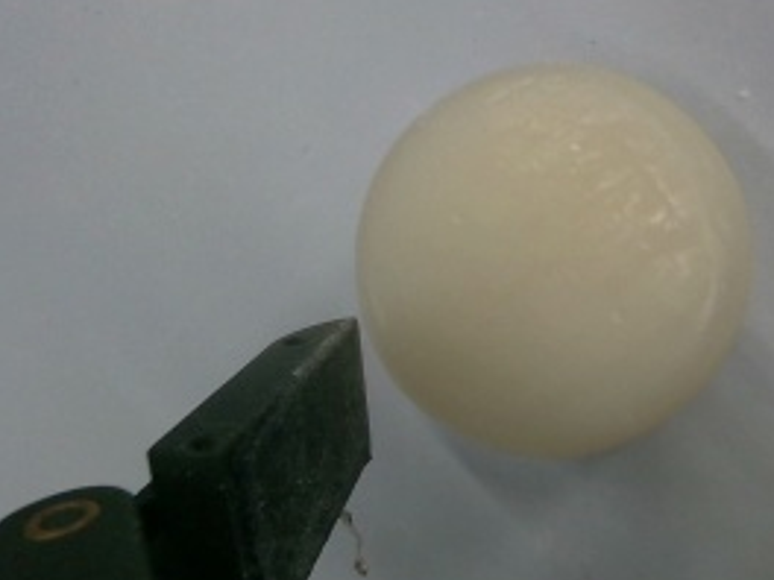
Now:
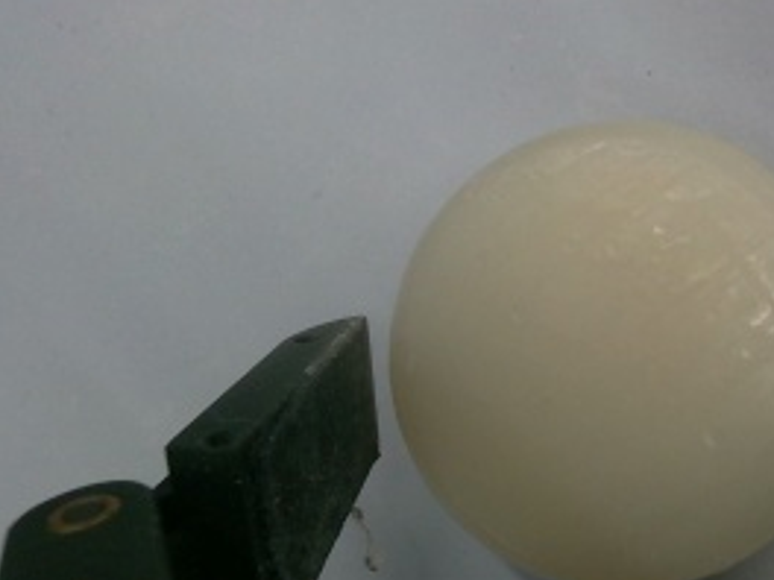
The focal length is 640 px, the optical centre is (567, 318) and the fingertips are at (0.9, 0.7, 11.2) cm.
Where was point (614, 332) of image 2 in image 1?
[537, 230]
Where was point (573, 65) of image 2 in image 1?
[527, 36]
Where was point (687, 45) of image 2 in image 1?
[626, 18]
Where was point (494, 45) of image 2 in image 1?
[459, 20]
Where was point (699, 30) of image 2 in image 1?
[636, 6]
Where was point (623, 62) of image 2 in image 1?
[570, 33]
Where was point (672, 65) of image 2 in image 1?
[613, 35]
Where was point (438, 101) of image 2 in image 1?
[410, 69]
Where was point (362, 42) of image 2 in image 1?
[346, 20]
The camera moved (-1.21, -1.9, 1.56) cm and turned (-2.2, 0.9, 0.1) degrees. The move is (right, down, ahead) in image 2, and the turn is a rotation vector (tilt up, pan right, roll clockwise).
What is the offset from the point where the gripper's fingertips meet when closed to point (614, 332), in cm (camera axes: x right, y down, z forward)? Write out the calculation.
Match in image 1: (537, 230)
Lens distortion: small
With the camera's turn undone = (537, 230) rotated by (2.2, -0.9, -0.1) degrees = (527, 205)
Parallax in y = 205 - 332 = -127 px
Pixels from centre = 205 - 318 = -113 px
Depth = (focal length * move down - pixels from centre * move ahead) / parallax = (640 * (-1.9) - (-113) * 1.56) / (-127) = (-1216 - (-176.28)) / (-127) = -1039.72 / (-127) = 8.2 cm
Right of the camera = (x - centre x) * depth / focal length = (614 - 567) * 8.2 / 640 = 0.6 cm
Down from the camera = (y - centre y) * depth / focal length = (332 - 318) * 8.2 / 640 = 0.2 cm
Offset = (right, down, depth) - fingertips = (0.6, 0.2, 8.2) - (0.9, 0.7, 11.2) = (-0.3, -0.5, -3.0) cm
Would closing now pinch that exact spot? maybe
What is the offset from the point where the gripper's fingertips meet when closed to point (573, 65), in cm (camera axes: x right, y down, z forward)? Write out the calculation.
Match in image 1: (527, 36)
Lens distortion: small
With the camera's turn undone = (527, 36) rotated by (2.2, -0.9, -0.1) degrees = (516, 6)
Parallax in y = 6 - 65 = -59 px
Pixels from centre = 6 - 318 = -312 px
Depth = (focal length * move down - pixels from centre * move ahead) / parallax = (640 * (-1.9) - (-312) * 1.56) / (-59) = (-1216 - (-486.72)) / (-59) = -729.28 / (-59) = 12.4 cm
Right of the camera = (x - centre x) * depth / focal length = (573 - 567) * 12.4 / 640 = 0.1 cm
Down from the camera = (y - centre y) * depth / focal length = (65 - 318) * 12.4 / 640 = -4.9 cm
Offset = (right, down, depth) - fingertips = (0.1, -4.9, 12.4) - (0.9, 0.7, 11.2) = (-0.8, -5.6, 1.2) cm
Would closing now pinch that exact spot? no
